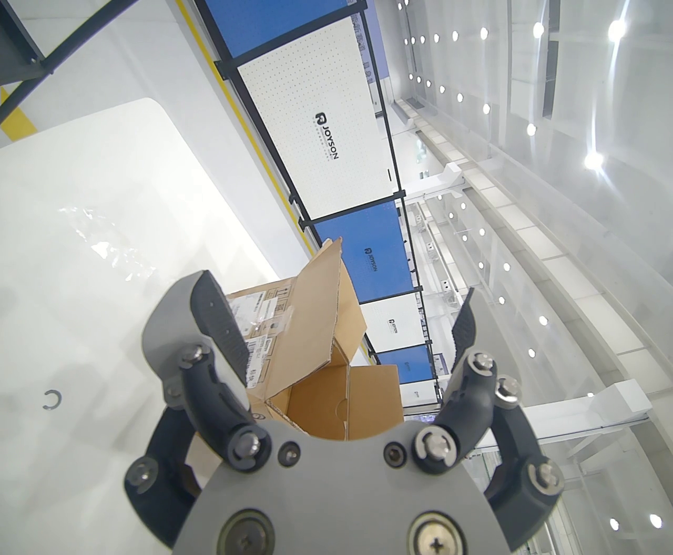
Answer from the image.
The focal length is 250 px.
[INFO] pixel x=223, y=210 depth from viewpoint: 55.5 centimetres
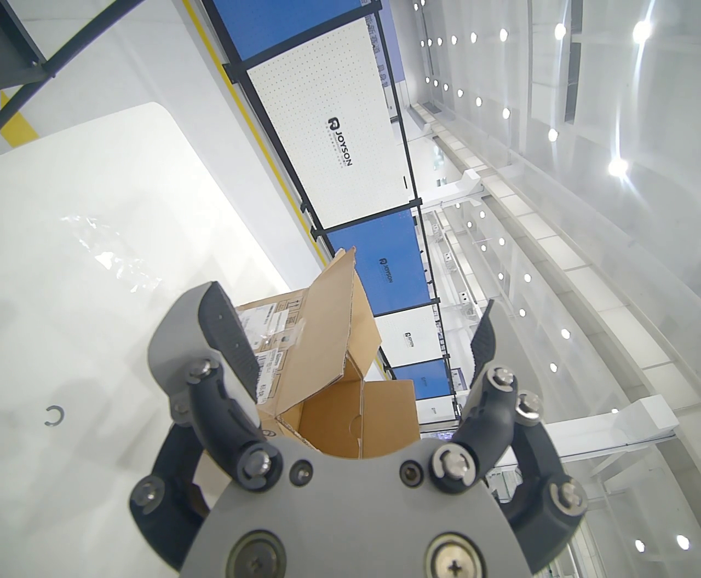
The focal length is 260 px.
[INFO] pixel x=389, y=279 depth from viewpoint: 320.4 centimetres
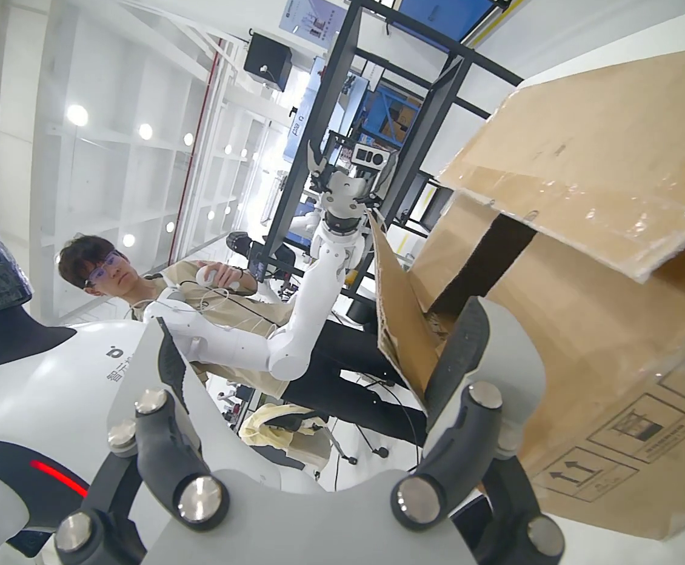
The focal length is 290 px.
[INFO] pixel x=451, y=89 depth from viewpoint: 84.9 centimetres
